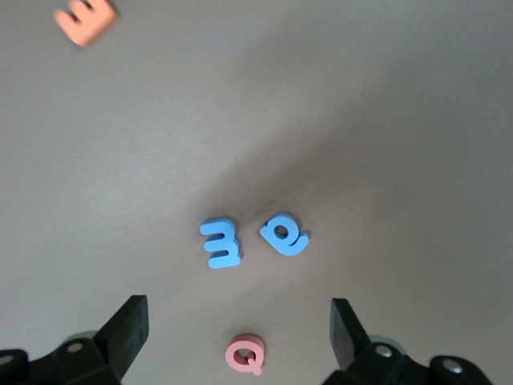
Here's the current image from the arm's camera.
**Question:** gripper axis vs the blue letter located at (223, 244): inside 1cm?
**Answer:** no

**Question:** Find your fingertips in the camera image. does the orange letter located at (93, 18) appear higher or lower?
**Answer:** higher

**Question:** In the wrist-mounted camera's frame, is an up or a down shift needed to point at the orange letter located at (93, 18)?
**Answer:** up

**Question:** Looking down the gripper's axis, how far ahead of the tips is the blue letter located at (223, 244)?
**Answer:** 6.6cm

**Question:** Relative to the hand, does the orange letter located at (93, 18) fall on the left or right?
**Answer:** left

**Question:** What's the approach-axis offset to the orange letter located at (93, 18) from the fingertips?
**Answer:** 3.9cm

